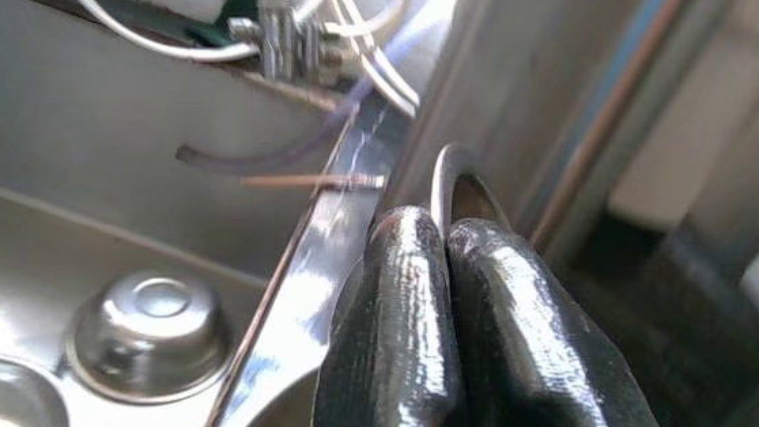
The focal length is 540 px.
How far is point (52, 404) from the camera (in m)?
0.38
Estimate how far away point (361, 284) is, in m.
0.07
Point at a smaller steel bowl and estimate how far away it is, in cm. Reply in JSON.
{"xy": [153, 342], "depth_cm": 45.3}
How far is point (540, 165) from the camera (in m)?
0.26
